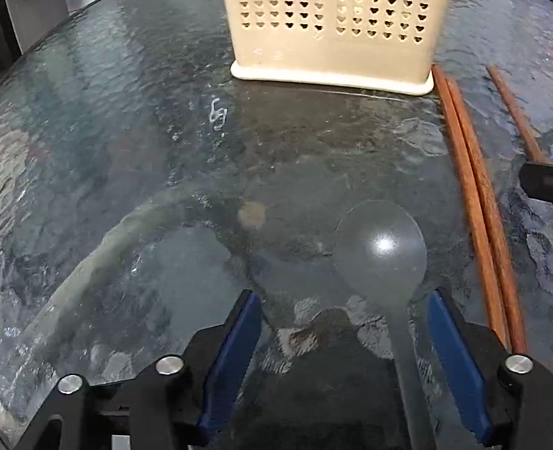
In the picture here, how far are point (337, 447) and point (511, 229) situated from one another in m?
0.120

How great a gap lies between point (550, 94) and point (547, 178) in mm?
140

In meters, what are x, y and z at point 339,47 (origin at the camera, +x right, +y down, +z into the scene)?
(0.033, -0.103, 0.190)

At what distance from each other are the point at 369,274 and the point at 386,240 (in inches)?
0.70

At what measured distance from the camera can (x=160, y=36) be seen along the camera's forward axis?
0.287 meters

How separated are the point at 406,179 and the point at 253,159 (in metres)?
0.076

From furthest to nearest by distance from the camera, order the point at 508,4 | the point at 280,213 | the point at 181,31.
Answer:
1. the point at 508,4
2. the point at 181,31
3. the point at 280,213

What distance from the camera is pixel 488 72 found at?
0.218 m

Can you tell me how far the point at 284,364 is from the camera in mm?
121

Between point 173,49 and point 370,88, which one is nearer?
point 370,88

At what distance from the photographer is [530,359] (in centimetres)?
6.2

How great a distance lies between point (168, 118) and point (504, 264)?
0.645 ft

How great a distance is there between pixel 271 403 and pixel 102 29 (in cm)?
39.4

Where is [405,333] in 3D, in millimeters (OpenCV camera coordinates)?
(45, 40, 121)

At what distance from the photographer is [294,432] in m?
0.106

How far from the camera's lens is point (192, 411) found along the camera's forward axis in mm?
68

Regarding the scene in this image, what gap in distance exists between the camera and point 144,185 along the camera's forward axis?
177mm

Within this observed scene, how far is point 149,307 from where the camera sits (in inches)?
5.43

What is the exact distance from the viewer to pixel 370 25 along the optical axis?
17.3cm

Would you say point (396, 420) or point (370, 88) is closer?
point (396, 420)

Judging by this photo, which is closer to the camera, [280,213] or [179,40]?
[280,213]

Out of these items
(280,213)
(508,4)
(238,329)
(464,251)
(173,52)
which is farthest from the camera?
(508,4)

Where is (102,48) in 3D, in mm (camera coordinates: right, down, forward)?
(-176, -163, 292)
